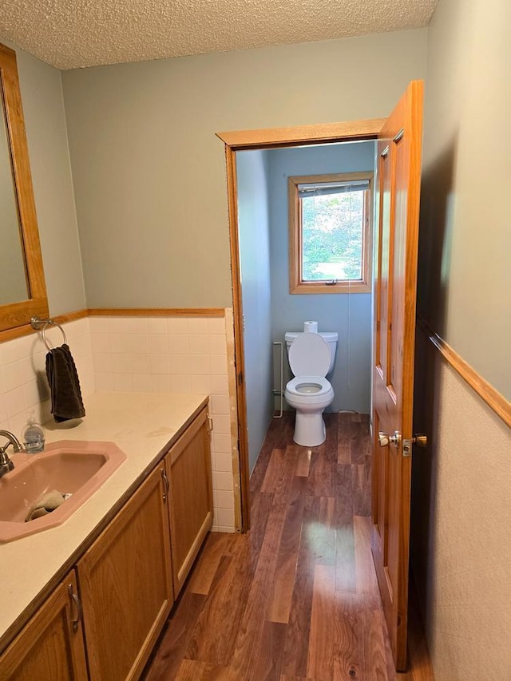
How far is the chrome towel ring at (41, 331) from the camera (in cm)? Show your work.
Endpoints: (32, 318), (67, 344)
Physical size ≈ 19.8 cm
Apparent size = sqrt((67 - 32)^2 + (344 - 318)^2) = 44 px
Focal length ≈ 450 px
Depth = focal length * physical size / apparent size = 450 * 19.8 / 44 = 202.5 cm
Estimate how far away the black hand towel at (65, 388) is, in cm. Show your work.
Endpoints: (56, 346), (70, 421)
Physical size ≈ 32.6 cm
Apparent size = sqrt((70 - 56)^2 + (421 - 346)^2) = 76 px
Depth = focal length * physical size / apparent size = 450 * 32.6 / 76 = 193.0 cm
